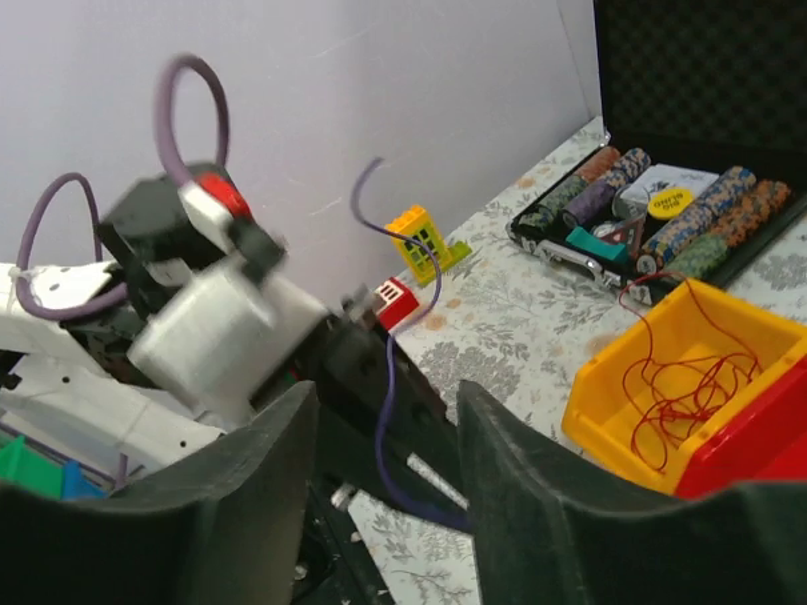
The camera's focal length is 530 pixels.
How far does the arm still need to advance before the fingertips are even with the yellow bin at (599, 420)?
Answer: 17.3 centimetres
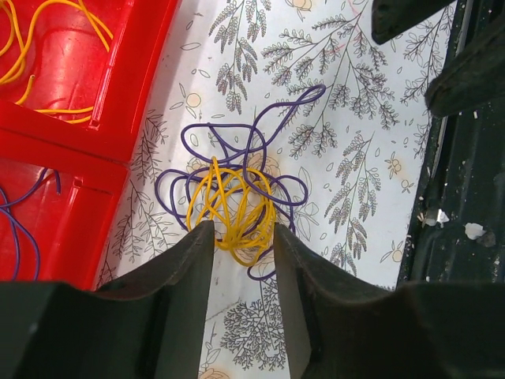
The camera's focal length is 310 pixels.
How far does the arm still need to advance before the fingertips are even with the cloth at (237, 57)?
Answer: 11.7 centimetres
